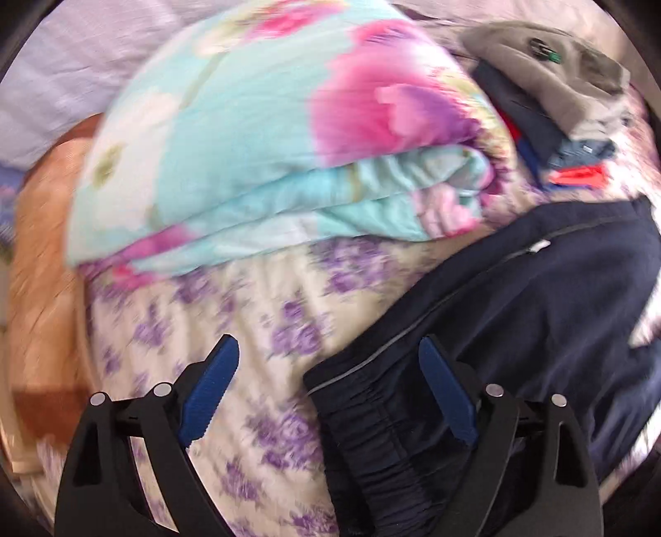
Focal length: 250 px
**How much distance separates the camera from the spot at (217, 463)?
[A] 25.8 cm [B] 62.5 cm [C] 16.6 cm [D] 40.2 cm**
C

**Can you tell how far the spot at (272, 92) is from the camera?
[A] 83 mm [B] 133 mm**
B

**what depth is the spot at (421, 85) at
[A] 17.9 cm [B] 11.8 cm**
B

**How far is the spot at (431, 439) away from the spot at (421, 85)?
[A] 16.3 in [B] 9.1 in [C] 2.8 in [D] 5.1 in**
B

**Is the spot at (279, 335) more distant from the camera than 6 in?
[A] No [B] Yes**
B

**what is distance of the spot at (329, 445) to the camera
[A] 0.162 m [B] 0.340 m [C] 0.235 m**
A

